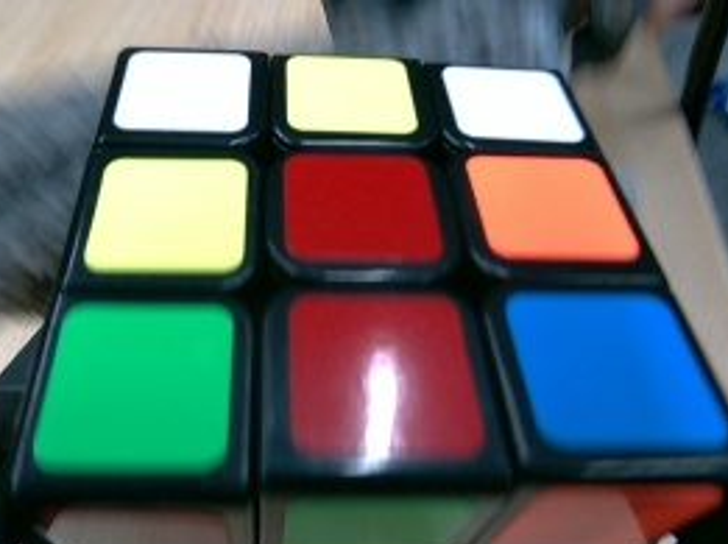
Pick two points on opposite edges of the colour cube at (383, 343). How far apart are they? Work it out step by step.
Actual size ≈ 7.2 cm
Edge pixels: (46, 330), (701, 357)
Apparent size = √((701 - 46)² + (357 - 330)²) = 656 px
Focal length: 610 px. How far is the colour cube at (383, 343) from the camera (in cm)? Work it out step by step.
Depth = focal length × actual size / apparent size = 610 × 7.2 / 656 = 6.7 cm
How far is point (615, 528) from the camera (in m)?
0.068
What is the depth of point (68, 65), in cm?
37.3
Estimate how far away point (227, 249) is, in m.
0.074
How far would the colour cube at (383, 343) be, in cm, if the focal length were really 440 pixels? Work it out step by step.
Depth = focal length × actual size / apparent size = 440 × 7.2 / 656 = 4.8 cm
